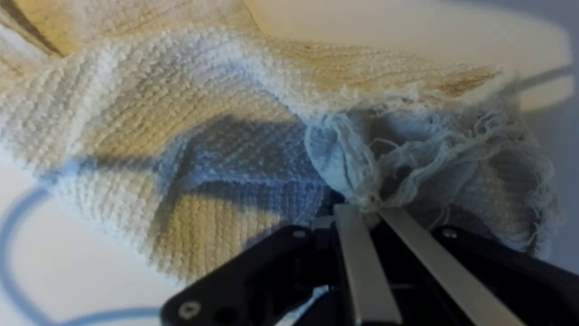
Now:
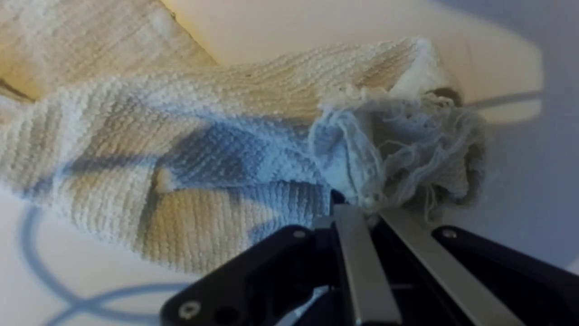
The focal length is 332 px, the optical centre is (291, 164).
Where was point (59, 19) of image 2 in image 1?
out of view
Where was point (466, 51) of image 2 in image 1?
out of view
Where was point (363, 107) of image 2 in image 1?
moved
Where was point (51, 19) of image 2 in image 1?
out of view
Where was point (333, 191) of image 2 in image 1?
moved
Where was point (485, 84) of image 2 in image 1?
out of view
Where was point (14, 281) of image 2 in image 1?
[107, 293]
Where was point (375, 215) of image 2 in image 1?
on the gripper
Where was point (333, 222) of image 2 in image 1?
on the gripper
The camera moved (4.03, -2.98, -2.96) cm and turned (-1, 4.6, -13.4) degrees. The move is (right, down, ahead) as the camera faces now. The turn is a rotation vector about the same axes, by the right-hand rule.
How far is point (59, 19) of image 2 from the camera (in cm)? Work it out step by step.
Same point in image 1: out of view, so can't triangulate
Estimated depth ~ 16.6 cm
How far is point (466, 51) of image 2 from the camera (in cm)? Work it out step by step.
Same point in image 1: out of view, so can't triangulate
Estimated depth ~ 22.5 cm
